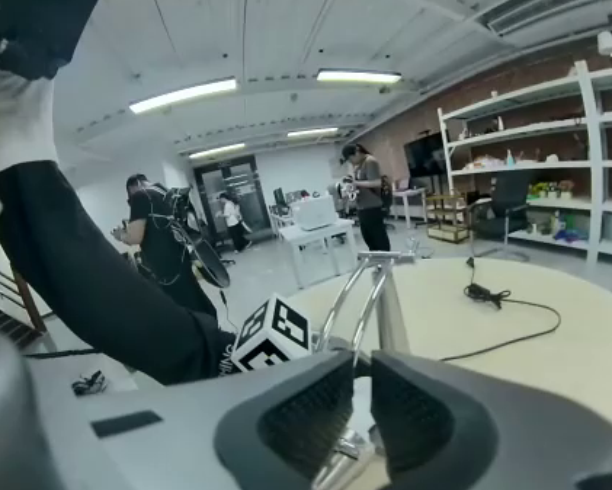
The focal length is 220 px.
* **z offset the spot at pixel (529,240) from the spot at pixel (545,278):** 1.51 m
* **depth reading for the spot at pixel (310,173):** 5.20 m
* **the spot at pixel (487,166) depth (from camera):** 2.12 m
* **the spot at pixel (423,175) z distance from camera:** 3.46 m
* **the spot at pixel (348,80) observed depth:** 2.94 m
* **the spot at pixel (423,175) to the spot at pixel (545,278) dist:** 3.70 m
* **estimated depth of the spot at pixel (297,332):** 0.25 m
